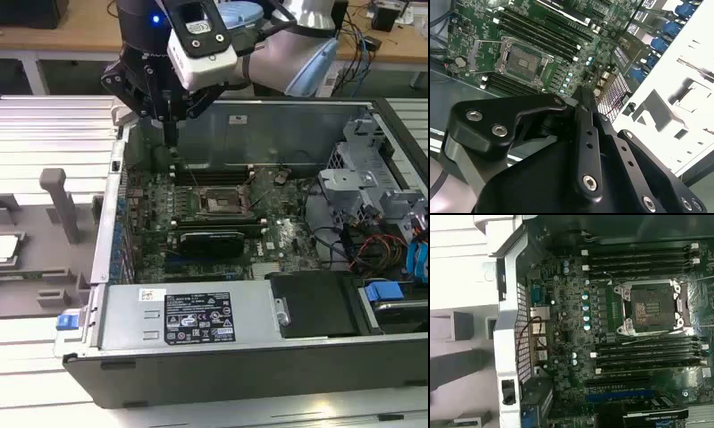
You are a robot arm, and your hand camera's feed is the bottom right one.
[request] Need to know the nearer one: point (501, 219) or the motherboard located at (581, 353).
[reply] Point (501, 219).
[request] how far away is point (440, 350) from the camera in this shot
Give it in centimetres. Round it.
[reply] Approximately 38 centimetres.
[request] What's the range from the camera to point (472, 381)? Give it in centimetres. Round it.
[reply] Approximately 38 centimetres.
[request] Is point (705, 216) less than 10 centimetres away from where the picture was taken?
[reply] No.
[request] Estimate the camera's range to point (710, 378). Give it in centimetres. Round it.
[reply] Approximately 35 centimetres.
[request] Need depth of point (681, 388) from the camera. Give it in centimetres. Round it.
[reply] Approximately 35 centimetres.
